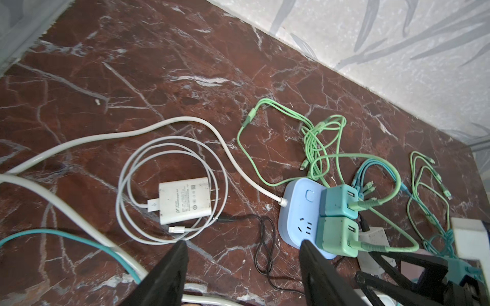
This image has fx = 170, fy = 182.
Would the test x > width / 2 evaluate to true for the green plug at 335,236? -> yes
If a cursor moved straight across the picture from left to right, would it pass the loose white charger before the green plug at 335,236? -> yes
If you traced a finger across the picture starting from its right side, would it hit the loose white charger after the teal plug at 337,201? -> yes
Is the teal plug at 337,201 in the direction the gripper goes when it moves right in the camera image? -> yes
